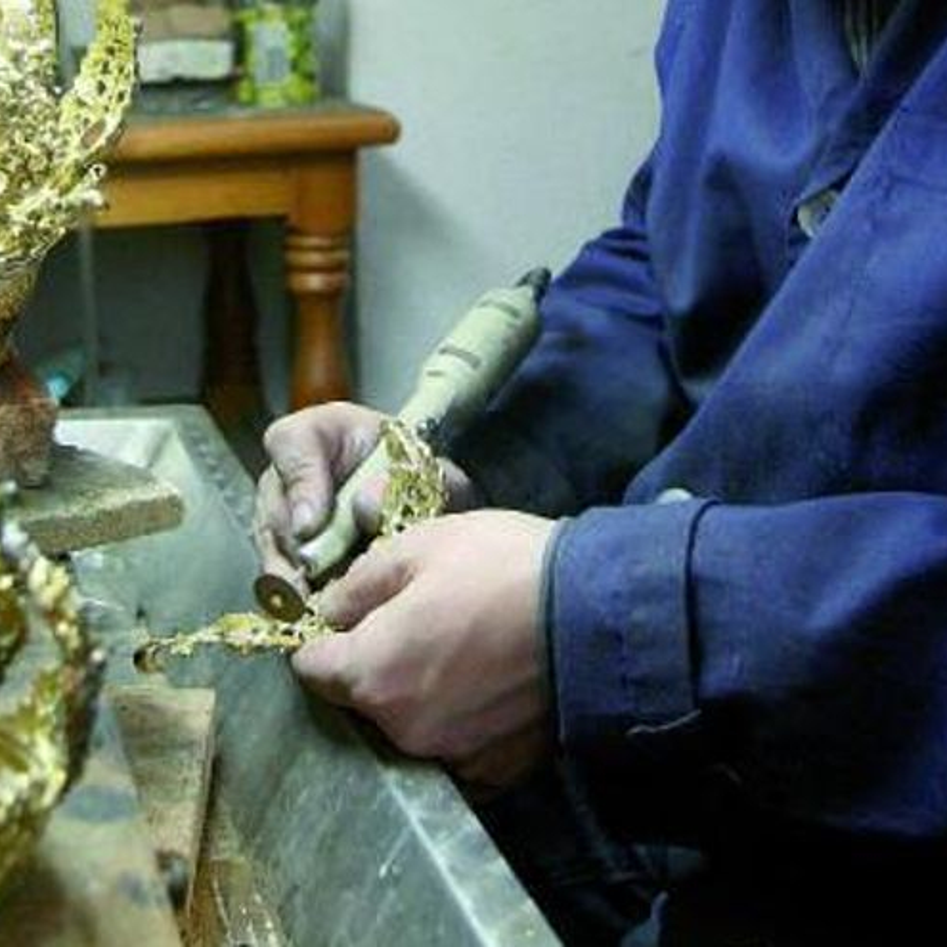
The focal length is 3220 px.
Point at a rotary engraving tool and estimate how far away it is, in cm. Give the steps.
Pixel: (425, 416)
Endpoints: (268, 611), (548, 270)
Size in the image = sqrt((548 - 268)**2 + (611 - 270)**2) = 441 px
Real size ~ 20.0 cm
Distance from the camera = focal length * real size / size in the image = 3220 * 20.0 / 441 = 146.0 cm
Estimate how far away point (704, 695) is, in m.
1.212
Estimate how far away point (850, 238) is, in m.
1.284
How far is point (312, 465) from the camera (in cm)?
143.8
